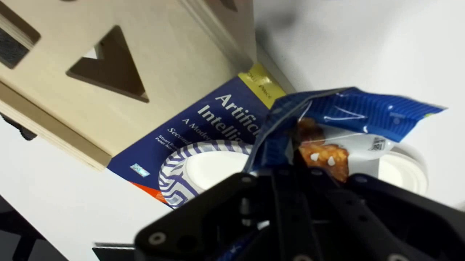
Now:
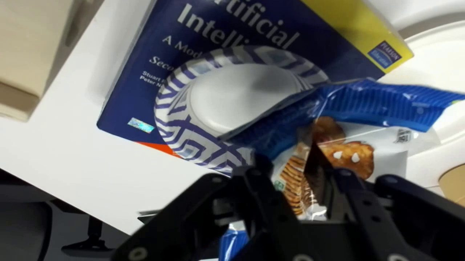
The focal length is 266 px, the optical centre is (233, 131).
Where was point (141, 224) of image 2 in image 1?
[94, 256]
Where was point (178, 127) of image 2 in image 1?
[173, 180]
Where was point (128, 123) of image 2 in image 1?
[130, 166]
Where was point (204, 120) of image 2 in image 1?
[193, 178]
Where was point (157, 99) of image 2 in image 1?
[168, 160]
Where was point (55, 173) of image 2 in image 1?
[31, 189]
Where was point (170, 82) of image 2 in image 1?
[182, 152]
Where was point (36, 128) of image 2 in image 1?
[38, 148]
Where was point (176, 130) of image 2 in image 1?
[171, 182]
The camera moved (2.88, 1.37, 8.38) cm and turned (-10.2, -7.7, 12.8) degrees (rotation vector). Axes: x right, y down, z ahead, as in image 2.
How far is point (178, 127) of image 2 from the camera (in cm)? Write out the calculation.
Same point in image 1: (173, 180)
Lens distortion: small
With the camera's turn undone = (173, 180) rotated by (10.2, 7.7, -12.8) degrees = (217, 140)
Shift in x = 217 - 178 = 39 px
Pixels from centre = 217 - 233 = -16 px
Depth = (focal length * move right - pixels from centre * move ahead) / shift = (266 * 2.88 - (-16) * 8.38) / 39 = (766.08 - (-134.08)) / 39 = 900.16 / 39 = 23.1 cm
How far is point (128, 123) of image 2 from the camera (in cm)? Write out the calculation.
Same point in image 1: (130, 166)
Lens distortion: small
With the camera's turn undone = (130, 166) rotated by (10.2, 7.7, -12.8) degrees = (175, 135)
Shift in x = 175 - 128 = 47 px
Pixels from centre = 175 - 233 = -58 px
Depth = (focal length * move right - pixels from centre * move ahead) / shift = (266 * 2.88 - (-58) * 8.38) / 47 = (766.08 - (-486.04)) / 47 = 1252.12 / 47 = 26.6 cm
